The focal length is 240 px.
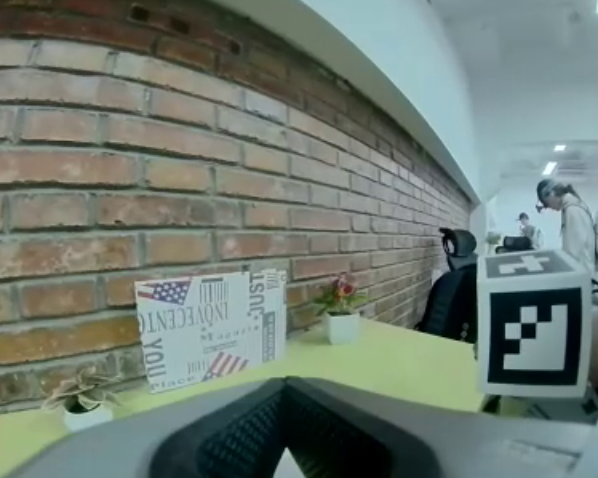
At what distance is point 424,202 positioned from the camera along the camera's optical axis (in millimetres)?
1224

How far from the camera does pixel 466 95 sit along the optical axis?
6.039 feet

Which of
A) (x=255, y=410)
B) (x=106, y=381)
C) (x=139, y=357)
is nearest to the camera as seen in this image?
(x=255, y=410)

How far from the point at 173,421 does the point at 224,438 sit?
0.02m

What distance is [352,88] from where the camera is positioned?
2.364 ft

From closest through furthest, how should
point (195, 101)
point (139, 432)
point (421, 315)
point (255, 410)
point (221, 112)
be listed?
point (139, 432) → point (255, 410) → point (195, 101) → point (221, 112) → point (421, 315)

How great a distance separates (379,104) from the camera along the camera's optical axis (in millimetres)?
762

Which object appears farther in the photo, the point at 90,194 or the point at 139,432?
the point at 90,194

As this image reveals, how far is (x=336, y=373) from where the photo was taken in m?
0.38

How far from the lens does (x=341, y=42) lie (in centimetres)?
47.5

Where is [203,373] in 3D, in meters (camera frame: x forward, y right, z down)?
(0.332, -0.151, 0.215)

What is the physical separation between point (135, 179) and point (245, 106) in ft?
0.85

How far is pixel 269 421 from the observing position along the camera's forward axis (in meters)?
0.08

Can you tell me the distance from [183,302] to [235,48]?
0.50 meters

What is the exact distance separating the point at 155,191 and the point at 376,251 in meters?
0.70

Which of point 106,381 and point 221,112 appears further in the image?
point 221,112

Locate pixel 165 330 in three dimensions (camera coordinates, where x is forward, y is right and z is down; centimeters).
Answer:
(29.8, -19.0, 12.9)

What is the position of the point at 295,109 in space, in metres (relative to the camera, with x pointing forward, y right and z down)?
(0.542, -0.006, -0.307)

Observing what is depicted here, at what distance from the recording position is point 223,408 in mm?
73

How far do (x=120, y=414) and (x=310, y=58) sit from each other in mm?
848

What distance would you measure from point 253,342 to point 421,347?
355mm

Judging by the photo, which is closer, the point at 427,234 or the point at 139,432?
the point at 139,432

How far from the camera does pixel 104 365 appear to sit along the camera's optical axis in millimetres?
261
